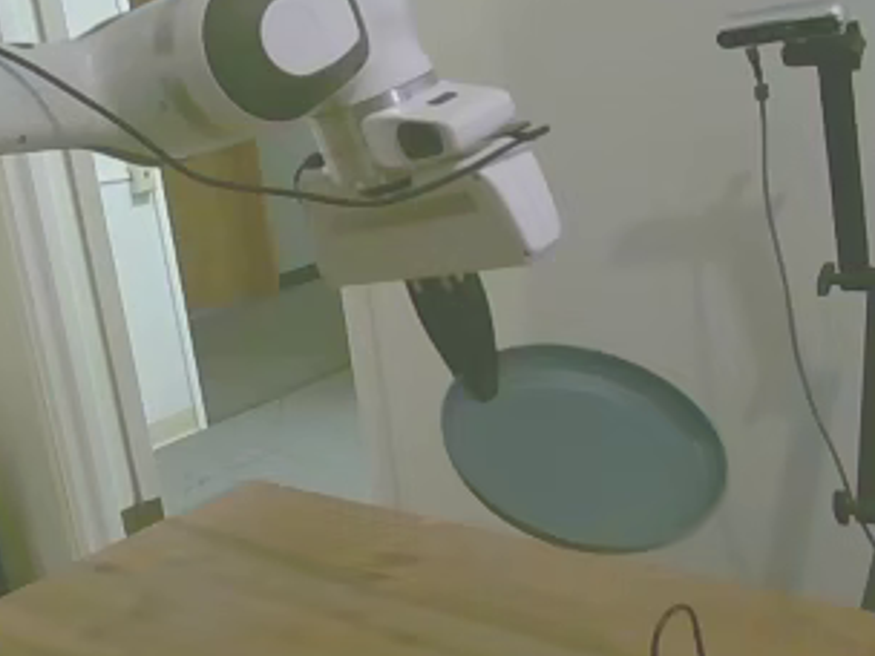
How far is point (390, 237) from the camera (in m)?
0.753
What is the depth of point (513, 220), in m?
0.672
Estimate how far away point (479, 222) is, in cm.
69.5
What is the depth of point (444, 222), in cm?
71.4
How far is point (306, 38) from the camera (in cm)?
62.2
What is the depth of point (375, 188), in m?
0.730
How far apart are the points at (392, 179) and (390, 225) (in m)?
0.042
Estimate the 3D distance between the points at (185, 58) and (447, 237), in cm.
19.8
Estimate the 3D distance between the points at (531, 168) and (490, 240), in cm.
5.0
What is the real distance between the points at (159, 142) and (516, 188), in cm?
21.7
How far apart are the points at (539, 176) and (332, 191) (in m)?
0.155
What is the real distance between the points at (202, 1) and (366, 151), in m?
0.139
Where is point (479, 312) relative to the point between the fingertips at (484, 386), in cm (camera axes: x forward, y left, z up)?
-2.9, 0.6, 5.1
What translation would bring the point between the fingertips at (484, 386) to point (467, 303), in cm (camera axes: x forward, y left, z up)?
-4.0, 1.4, 5.7
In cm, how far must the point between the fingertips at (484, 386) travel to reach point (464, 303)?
7.2
